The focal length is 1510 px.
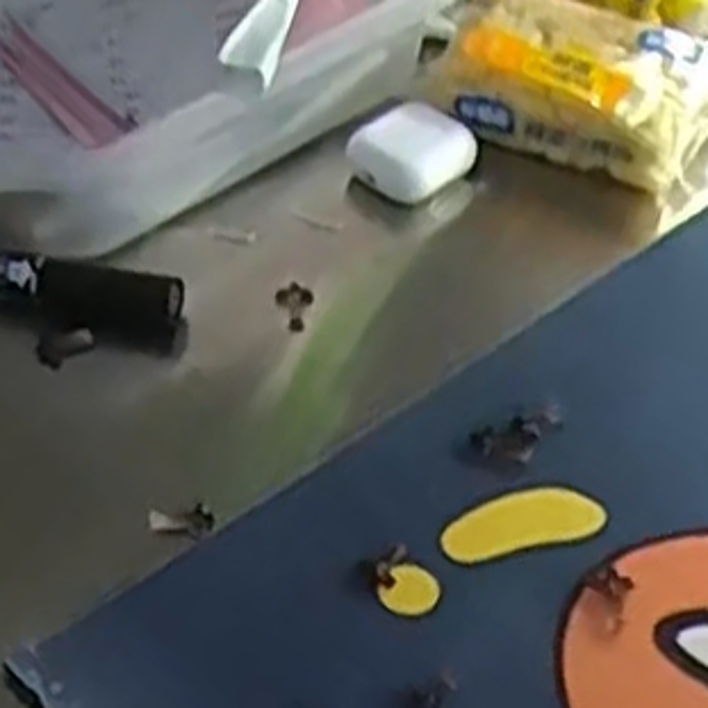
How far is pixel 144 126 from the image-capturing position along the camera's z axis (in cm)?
59.5

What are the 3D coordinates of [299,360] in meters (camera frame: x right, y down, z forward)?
(-0.026, 0.003, 0.718)

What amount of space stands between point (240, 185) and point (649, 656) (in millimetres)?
283

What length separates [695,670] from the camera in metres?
0.475

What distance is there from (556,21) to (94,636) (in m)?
0.357

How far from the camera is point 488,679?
47.1cm

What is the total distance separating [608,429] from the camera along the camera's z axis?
1.813ft

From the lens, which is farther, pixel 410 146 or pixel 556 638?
pixel 410 146

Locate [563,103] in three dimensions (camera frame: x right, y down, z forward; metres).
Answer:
(0.087, -0.104, 0.651)

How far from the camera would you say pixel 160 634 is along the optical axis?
18.90 inches

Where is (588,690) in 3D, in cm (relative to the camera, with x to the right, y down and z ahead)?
(7.2, 10.4, 46.9)

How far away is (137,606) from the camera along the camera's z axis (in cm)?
49.1

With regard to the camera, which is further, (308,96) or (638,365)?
(308,96)

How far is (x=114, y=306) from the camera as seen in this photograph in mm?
621

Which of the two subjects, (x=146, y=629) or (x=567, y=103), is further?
(x=567, y=103)

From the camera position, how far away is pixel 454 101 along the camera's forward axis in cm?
67.6

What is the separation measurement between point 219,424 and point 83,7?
0.194m

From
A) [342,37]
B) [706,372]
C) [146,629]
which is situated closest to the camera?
[146,629]

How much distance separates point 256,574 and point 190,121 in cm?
19.7

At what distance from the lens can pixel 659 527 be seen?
1.703 ft

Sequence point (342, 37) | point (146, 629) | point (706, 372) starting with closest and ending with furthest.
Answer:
1. point (146, 629)
2. point (706, 372)
3. point (342, 37)

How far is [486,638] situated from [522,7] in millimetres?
327

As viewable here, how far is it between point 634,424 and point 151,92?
24.3cm
